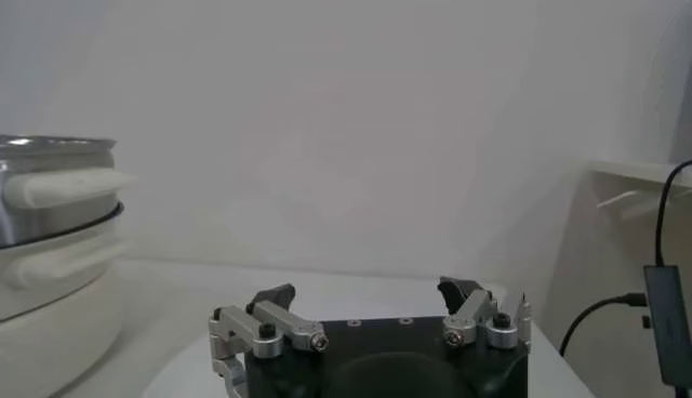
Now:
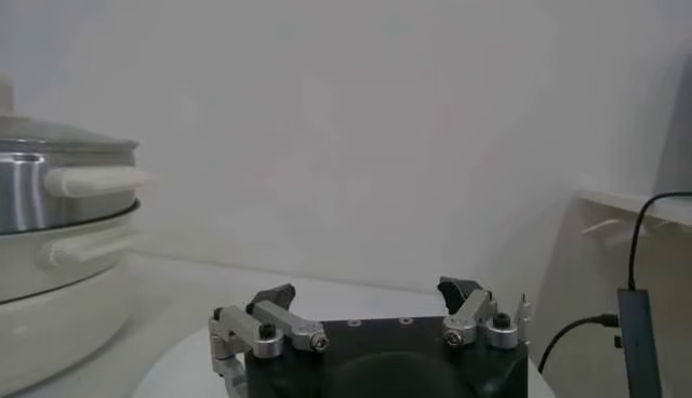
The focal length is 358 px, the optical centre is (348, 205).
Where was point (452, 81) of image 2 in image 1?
[452, 53]
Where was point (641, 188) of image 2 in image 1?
[654, 156]
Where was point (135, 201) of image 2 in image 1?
[118, 205]
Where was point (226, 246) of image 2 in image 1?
[224, 244]
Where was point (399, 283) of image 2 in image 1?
[407, 272]
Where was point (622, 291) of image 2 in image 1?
[648, 268]
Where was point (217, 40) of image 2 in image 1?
[197, 25]
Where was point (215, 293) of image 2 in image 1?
[215, 295]
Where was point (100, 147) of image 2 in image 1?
[69, 149]
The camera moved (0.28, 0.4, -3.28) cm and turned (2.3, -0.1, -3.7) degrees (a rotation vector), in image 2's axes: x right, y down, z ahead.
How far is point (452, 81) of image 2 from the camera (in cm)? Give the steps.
In image 1: (452, 53)
Lens distortion: small
Corrected for the turn = (452, 53) rotated by (-2.3, 0.1, 3.7) degrees = (460, 76)
Parallax in x = 460 - 452 = 8 px, too small to triangulate
Estimated depth ~ 57.3 cm
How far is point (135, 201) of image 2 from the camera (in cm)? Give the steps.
In image 1: (118, 205)
Lens distortion: small
Corrected for the turn = (118, 205) rotated by (-2.3, 0.1, 3.7) degrees = (119, 205)
Parallax in x = 119 - 135 = -16 px
Pixels from centre = 119 - 348 = -229 px
Depth = (focal length * move right - pixels from centre * move ahead) / parallax = (358 * 0.28 - (-229) * (-3.28)) / (-16) = (100.24 - 751.12) / (-16) = -650.88 / (-16) = 40.7 cm
